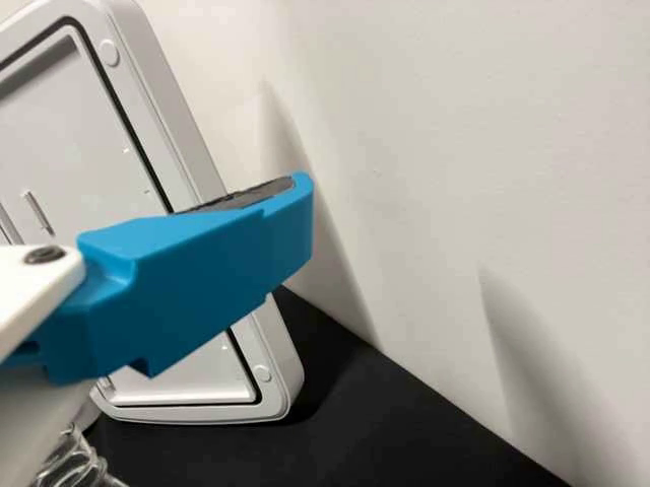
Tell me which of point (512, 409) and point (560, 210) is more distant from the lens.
Point (512, 409).
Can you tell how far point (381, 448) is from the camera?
~13.1 inches.
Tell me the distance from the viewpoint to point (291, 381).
~15.6 inches.
